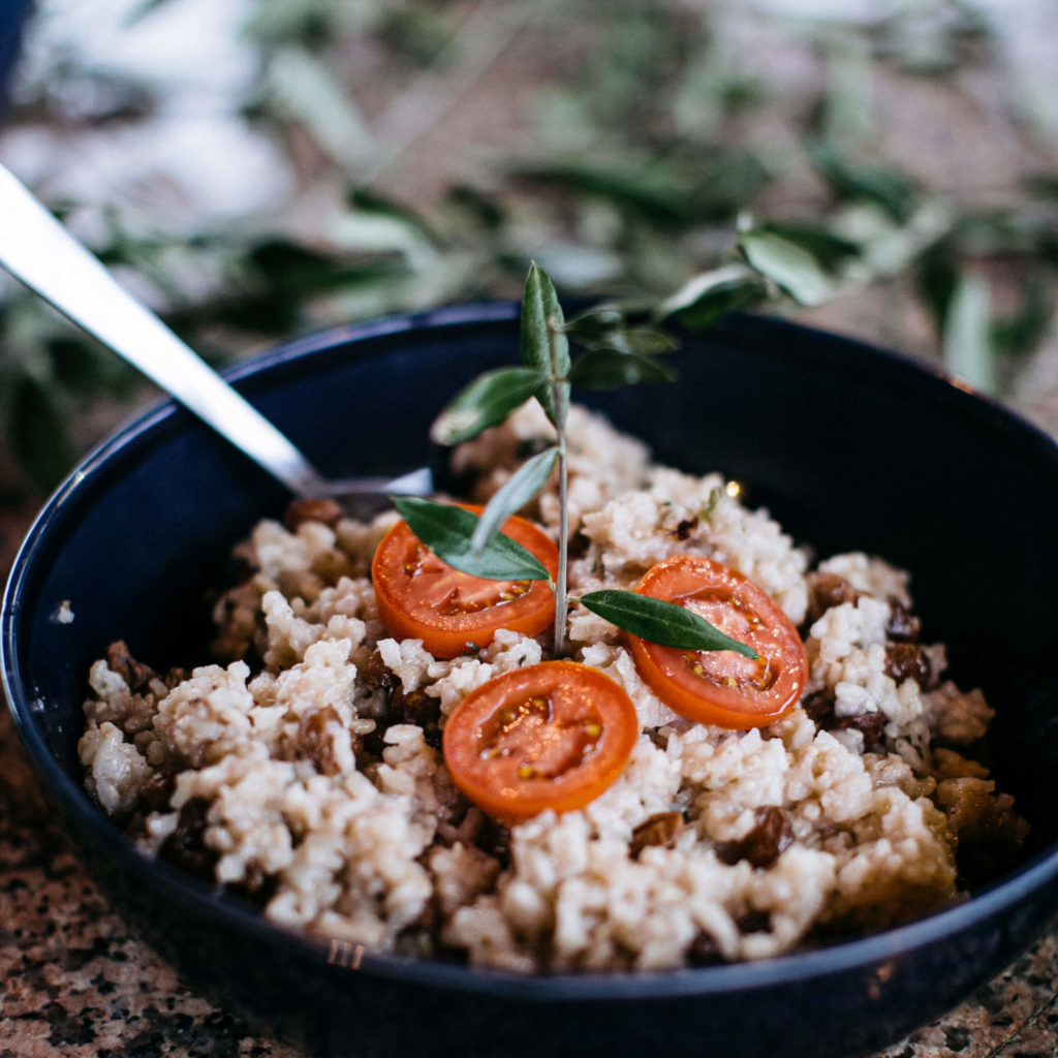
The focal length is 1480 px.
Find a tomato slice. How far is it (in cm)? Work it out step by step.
Position in the image: (540, 740)
Edge pixels: (447, 765), (633, 710)
Apparent span = √((633 − 447)² + (765 − 710)²) = 194 px
Actual span ≈ 3.1 cm
Depth = focal length × actual span / apparent span = 1480 × 3.1 / 194 = 23.6 cm
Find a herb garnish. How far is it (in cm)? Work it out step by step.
Position in the image: (533, 476)
Edge pixels: (533, 263), (562, 654)
Apparent span = √((562 − 533)² + (654 − 263)²) = 392 px
Actual span ≈ 6.3 cm
Depth = focal length × actual span / apparent span = 1480 × 6.3 / 392 = 23.8 cm
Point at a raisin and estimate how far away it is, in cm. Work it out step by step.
Position in the image: (759, 839)
Edge pixels: (721, 863), (789, 820)
Apparent span = √((789 − 721)² + (863 − 820)²) = 80 px
Actual span ≈ 1.3 cm
Depth = focal length × actual span / apparent span = 1480 × 1.3 / 80 = 24.1 cm
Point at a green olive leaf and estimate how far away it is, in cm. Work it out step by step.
Position in the image: (660, 622)
Edge pixels: (580, 597), (757, 654)
Apparent span = √((757 − 580)² + (654 − 597)²) = 186 px
Actual span ≈ 3.0 cm
Depth = focal length × actual span / apparent span = 1480 × 3.0 / 186 = 23.9 cm
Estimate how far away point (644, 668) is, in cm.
25.0
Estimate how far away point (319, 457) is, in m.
0.311
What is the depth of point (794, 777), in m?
0.243
